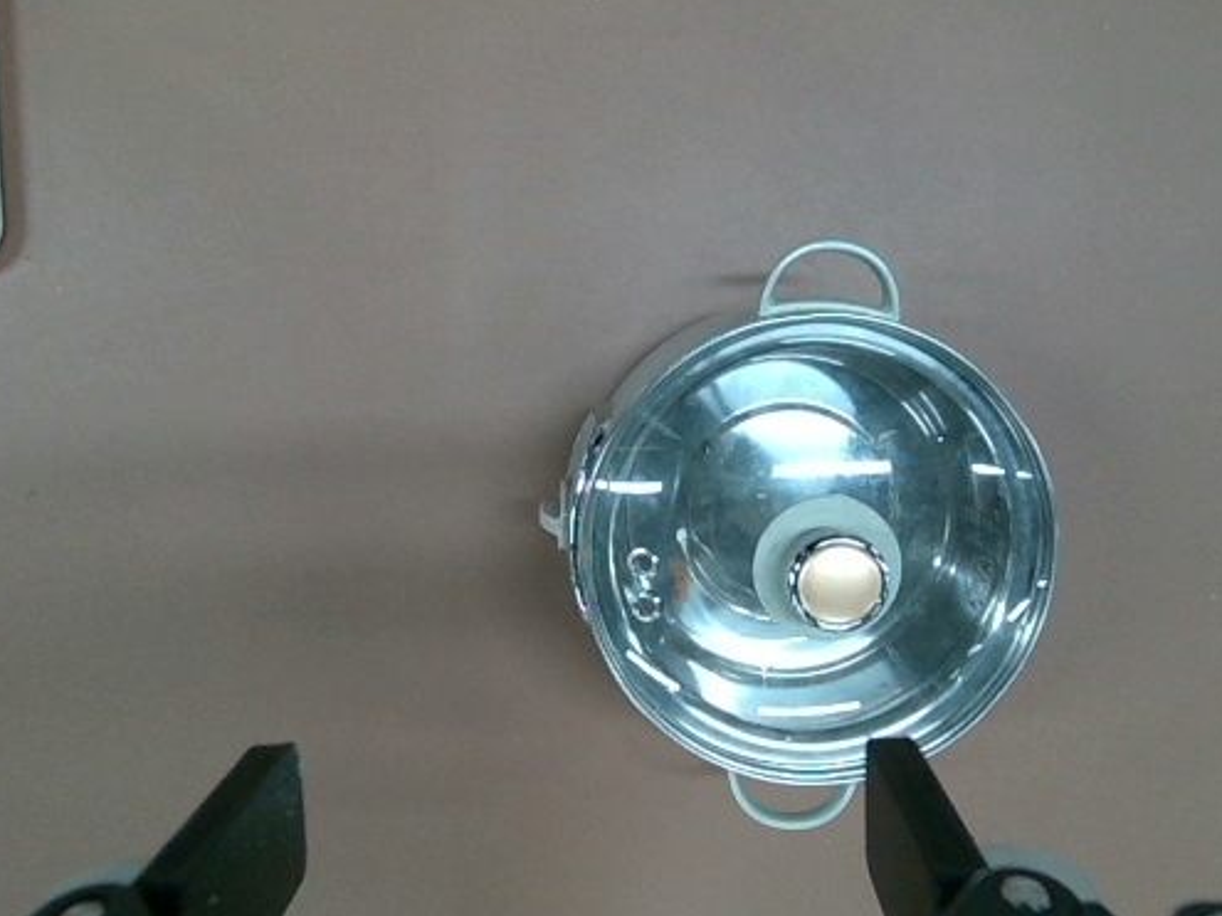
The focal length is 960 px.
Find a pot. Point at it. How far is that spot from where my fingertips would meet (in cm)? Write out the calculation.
Where the fingertips would meet: pixel (585, 756), depth ≈ 16.4 cm
Pot: pixel (803, 514), depth ≈ 46.3 cm
Forward = object depth − fingertip depth = 46.3 − 16.4 = 29.9 cm
Right of the fingertips ≈ 8.6 cm
Down from the fingertips ≈ -0.8 cm
Total distance = √(forward² + right² + down²) = √(29.9² + 8.6² + (-0.8)²) = 31.1 cm
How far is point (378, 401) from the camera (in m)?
0.601
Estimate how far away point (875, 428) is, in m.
0.582
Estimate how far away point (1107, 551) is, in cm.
61.6
